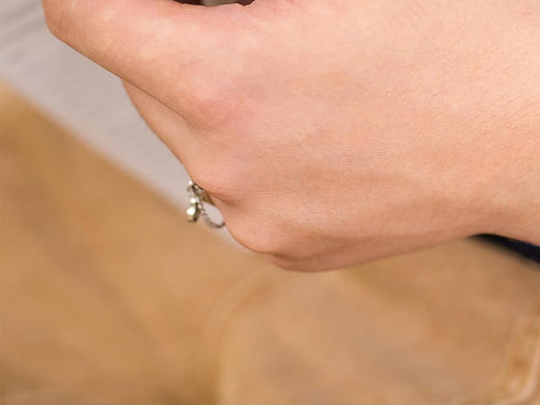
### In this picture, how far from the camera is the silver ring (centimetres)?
31

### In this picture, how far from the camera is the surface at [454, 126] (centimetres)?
28

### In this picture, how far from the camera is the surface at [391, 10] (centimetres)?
27

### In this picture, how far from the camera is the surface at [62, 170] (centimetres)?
43

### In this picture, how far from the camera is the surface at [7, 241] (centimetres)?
40

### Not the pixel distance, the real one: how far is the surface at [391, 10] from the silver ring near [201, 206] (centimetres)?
7

